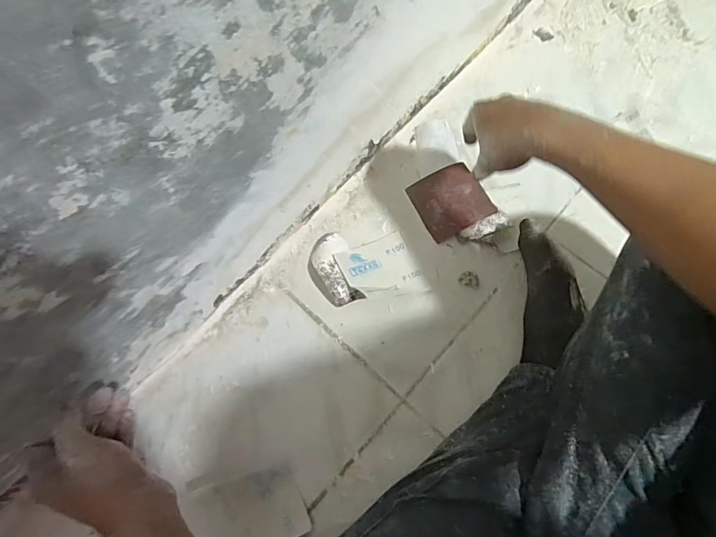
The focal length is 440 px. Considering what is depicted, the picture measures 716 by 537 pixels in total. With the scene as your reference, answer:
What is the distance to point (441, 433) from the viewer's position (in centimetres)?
53.0

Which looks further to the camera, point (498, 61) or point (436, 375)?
point (498, 61)

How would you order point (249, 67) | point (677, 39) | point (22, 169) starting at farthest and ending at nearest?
1. point (677, 39)
2. point (249, 67)
3. point (22, 169)

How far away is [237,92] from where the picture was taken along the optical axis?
362 millimetres

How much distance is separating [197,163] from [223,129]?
37mm

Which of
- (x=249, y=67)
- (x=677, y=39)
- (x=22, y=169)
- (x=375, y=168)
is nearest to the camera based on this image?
(x=22, y=169)

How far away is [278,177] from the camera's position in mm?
492

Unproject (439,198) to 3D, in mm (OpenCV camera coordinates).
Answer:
(116, -99, 627)

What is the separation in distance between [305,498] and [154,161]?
0.391 m

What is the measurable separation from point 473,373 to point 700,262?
306mm

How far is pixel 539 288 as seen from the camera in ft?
1.688

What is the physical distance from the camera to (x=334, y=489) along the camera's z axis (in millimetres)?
510

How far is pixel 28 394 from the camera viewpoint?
0.417 m

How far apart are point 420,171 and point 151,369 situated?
1.503 feet

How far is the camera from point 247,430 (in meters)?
0.533

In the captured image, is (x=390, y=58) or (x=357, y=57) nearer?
(x=357, y=57)

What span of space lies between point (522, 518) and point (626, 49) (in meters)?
0.735

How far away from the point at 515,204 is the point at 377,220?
206mm

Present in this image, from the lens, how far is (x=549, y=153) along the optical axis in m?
0.367

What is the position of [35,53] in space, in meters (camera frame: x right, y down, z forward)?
(-0.165, -0.110, 0.231)

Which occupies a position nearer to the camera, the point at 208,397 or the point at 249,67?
the point at 249,67

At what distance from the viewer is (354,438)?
0.531 meters

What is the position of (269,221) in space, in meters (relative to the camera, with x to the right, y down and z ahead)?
(-0.108, -0.058, 0.549)
